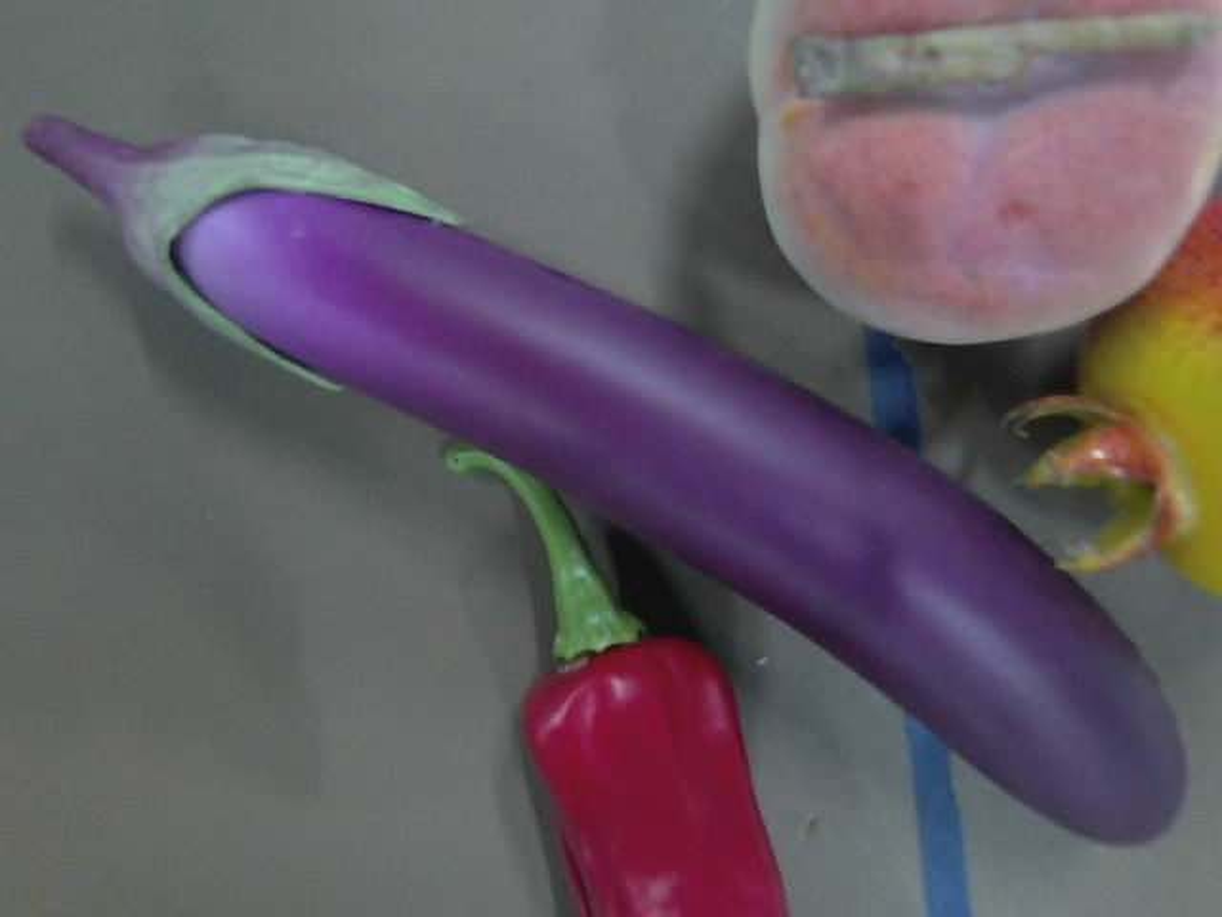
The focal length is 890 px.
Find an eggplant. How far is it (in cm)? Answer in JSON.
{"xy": [325, 266], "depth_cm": 14.9}
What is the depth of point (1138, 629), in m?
0.20
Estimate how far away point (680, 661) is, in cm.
17.1
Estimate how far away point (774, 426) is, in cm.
15.1
